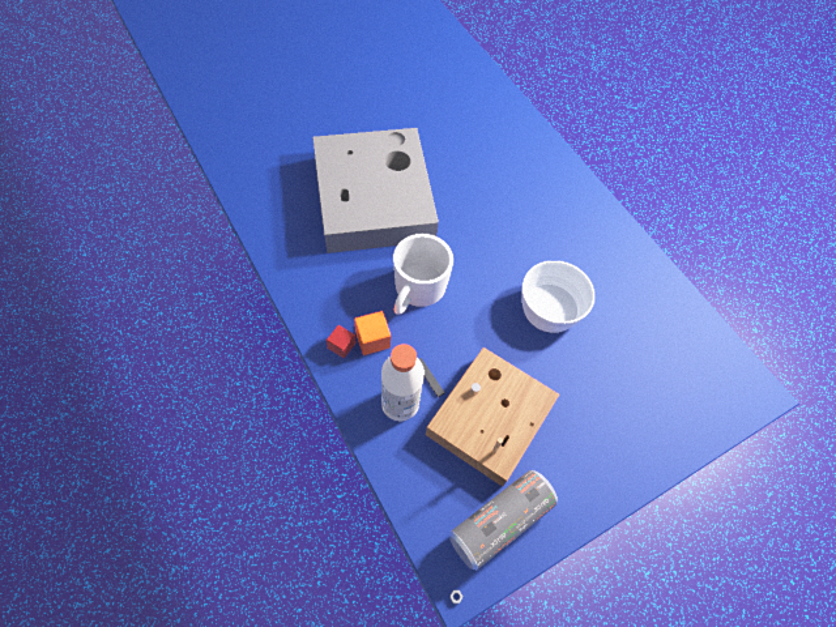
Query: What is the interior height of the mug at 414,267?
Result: About 68 millimeters
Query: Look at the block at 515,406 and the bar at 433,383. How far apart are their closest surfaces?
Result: About 11 millimeters
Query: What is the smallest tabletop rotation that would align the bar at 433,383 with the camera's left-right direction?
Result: About 58°
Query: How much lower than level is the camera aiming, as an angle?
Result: About 61°
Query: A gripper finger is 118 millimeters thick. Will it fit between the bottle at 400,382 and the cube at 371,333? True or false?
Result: False
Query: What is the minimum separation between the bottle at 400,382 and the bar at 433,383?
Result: About 23 millimeters
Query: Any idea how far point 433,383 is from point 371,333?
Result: About 109 millimeters
